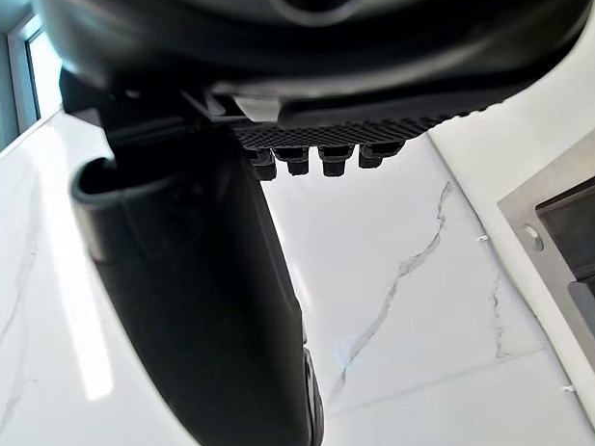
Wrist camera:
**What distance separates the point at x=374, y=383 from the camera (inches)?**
The point at x=374, y=383 sits about 16.4 inches away.

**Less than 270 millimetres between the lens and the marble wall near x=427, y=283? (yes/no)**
No.

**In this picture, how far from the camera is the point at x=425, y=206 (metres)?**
It's 0.426 metres away.

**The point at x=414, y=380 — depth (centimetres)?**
40.0 centimetres from the camera.

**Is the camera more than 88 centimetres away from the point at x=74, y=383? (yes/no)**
No.

